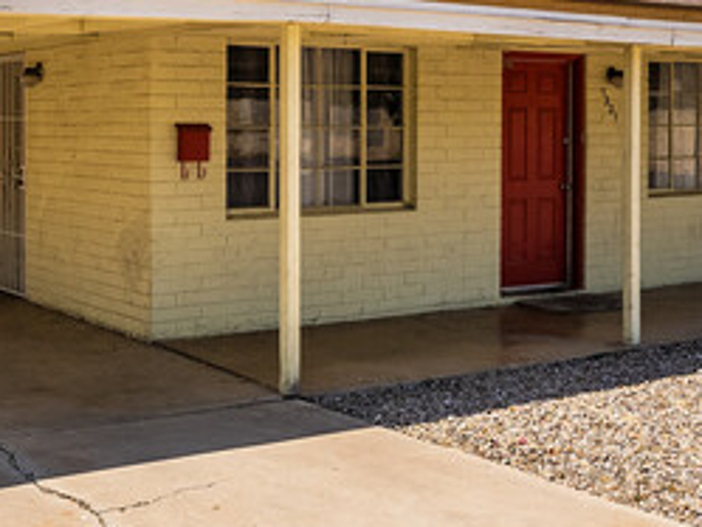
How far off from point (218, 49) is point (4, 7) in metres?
3.04

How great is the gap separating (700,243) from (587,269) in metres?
1.40

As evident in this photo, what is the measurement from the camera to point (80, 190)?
8.56m

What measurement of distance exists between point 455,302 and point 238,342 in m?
2.15

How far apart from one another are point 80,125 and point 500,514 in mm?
4986

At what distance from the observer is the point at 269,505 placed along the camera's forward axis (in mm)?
4818

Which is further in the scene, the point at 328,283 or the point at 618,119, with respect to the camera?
the point at 618,119

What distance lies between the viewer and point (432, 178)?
9.10 m

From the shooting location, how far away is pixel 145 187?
25.3 feet

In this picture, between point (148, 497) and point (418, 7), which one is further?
point (418, 7)

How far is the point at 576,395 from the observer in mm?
6677

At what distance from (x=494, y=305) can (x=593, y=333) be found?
1.24 m

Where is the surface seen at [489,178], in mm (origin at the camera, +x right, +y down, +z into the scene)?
(1135, -708, 9453)

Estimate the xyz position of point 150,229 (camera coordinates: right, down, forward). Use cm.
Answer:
(-137, -24, 774)

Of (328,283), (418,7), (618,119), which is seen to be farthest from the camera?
(618,119)

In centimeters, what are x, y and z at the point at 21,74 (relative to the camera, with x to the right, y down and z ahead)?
(-279, -159, 939)

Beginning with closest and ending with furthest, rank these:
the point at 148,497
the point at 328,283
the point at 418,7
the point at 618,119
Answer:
1. the point at 148,497
2. the point at 418,7
3. the point at 328,283
4. the point at 618,119

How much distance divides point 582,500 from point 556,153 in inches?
218

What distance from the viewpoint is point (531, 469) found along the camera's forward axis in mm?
5435

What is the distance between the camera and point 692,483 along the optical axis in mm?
5244

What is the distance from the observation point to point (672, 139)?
427 inches

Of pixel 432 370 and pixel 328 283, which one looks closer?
pixel 432 370

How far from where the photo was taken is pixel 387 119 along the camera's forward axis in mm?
8949
